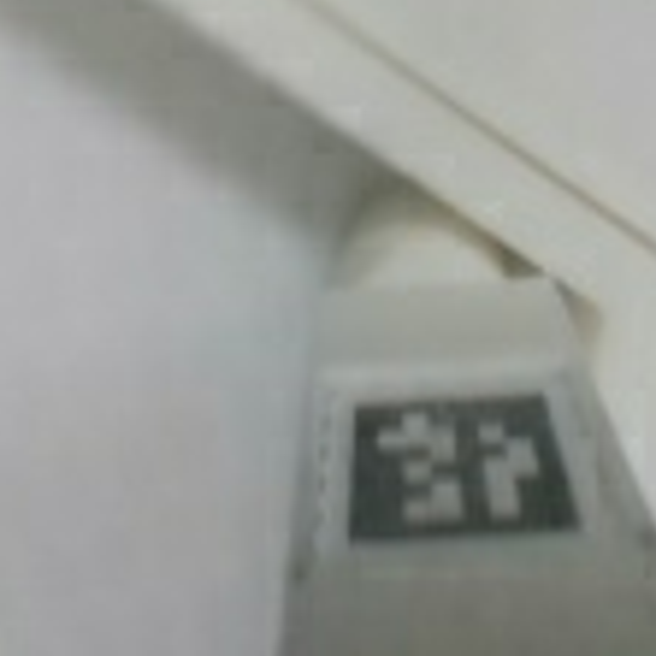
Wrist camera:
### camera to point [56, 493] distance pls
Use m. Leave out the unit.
0.157

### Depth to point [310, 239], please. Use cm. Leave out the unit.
14.9

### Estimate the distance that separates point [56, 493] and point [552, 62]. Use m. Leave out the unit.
0.089

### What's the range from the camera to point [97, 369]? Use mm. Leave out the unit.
154

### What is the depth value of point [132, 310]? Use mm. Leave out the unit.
152

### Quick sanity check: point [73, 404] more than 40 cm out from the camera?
No

